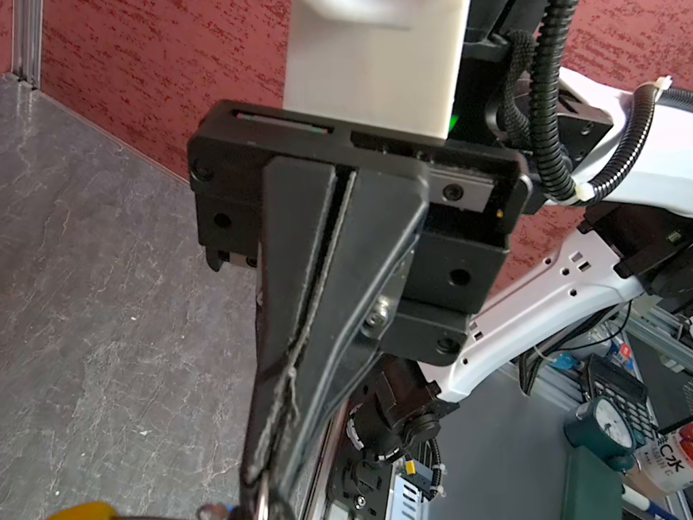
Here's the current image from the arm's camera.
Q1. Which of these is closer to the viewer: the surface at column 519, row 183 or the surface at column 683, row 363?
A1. the surface at column 519, row 183

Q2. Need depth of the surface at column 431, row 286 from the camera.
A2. Estimated at 15.9cm.

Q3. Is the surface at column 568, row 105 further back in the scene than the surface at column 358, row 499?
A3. No.

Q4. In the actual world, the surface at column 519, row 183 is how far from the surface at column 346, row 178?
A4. Roughly 5.0cm in a straight line.

